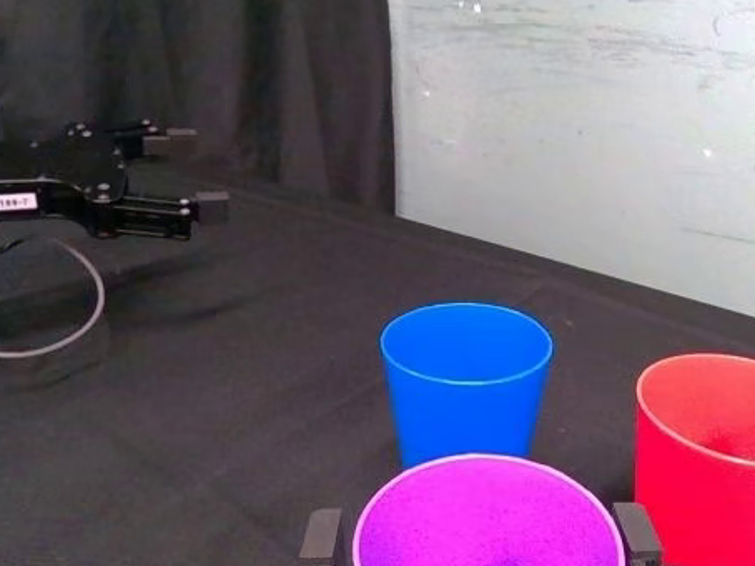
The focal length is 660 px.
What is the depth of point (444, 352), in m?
0.279
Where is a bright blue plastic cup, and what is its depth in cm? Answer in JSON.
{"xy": [464, 362], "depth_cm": 28.2}
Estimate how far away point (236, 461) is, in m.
0.310
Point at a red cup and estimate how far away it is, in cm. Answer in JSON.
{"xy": [740, 441], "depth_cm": 24.4}
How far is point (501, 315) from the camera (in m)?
0.271
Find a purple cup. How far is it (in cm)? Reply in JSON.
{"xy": [489, 558], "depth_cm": 18.8}
